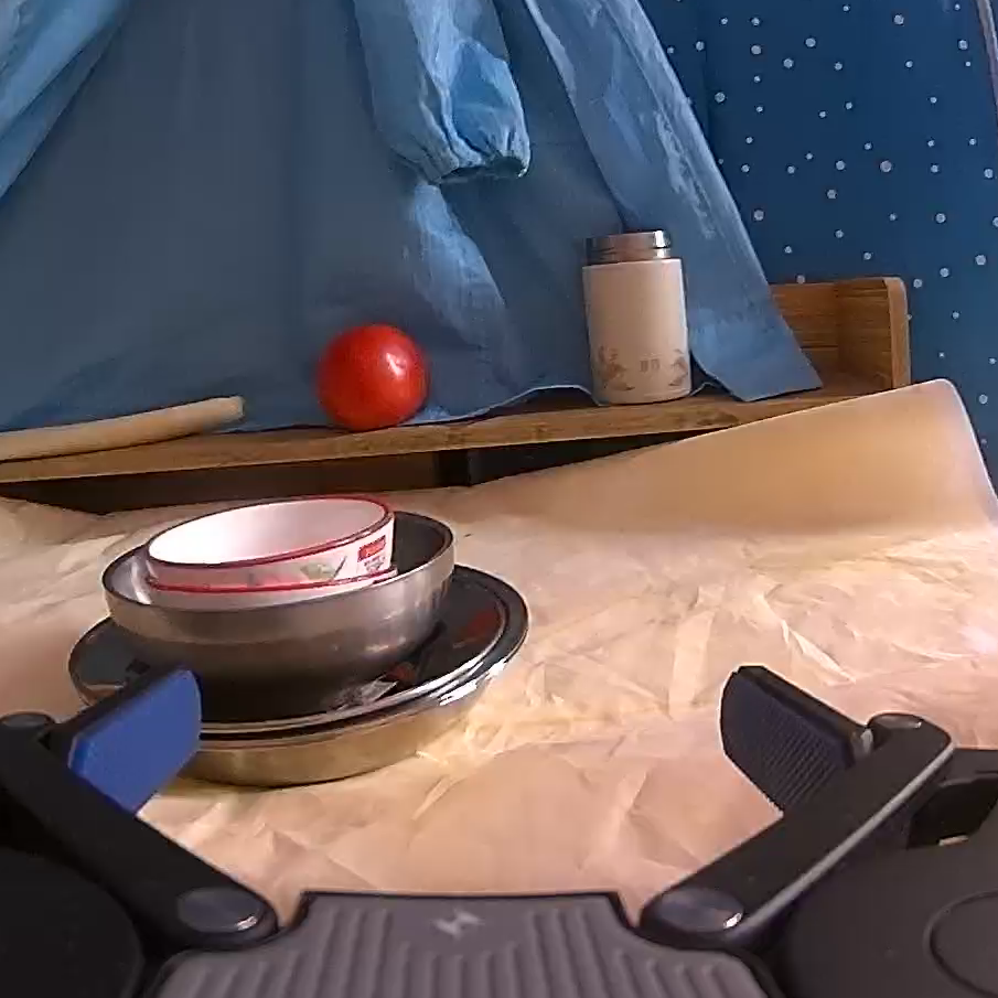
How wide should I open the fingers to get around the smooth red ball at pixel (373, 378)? Around 7.2 cm
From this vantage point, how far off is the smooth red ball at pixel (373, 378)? Around 50.4 cm
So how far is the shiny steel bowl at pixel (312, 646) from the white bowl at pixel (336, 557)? Around 2.9 cm
